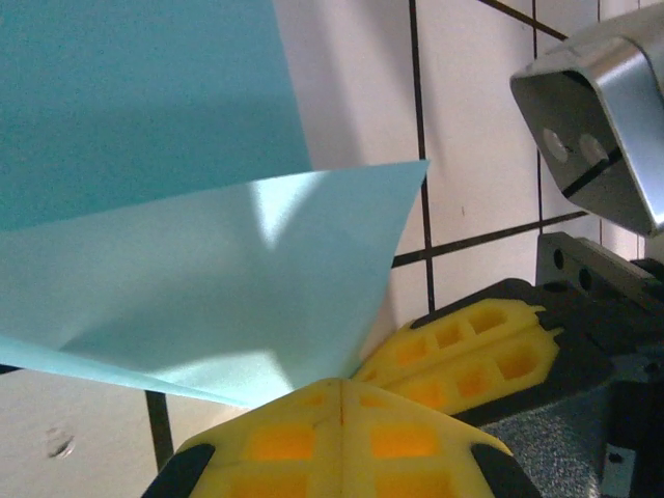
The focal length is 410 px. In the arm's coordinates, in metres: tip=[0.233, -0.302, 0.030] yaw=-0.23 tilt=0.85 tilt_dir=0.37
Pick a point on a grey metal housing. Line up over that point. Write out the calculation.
Grey metal housing: at (591, 135)
Spot straight below the gripper: (281, 378)
Error right in the picture: about 0.037 m
Error up in the picture: about 0.059 m
Picture right, in the arm's axes = (cos(yaw), sin(yaw)) = (cos(-0.23), sin(-0.23)) = (0.974, -0.228)
Picture up, in the arm's axes = (-sin(yaw), cos(yaw)) = (0.228, 0.974)
Move = error right * picture right + error up * picture up = 0.037 * (0.974, -0.228) + 0.059 * (0.228, 0.974) = (0.049, 0.049) m
New position = tip + move = (0.233, -0.302) + (0.049, 0.049) = (0.282, -0.253) m
Length of the move = sqrt(0.049^2 + 0.049^2) = 0.069 m
Already lined up (within 0.02 m)? 0.069 >= 0.02, so no
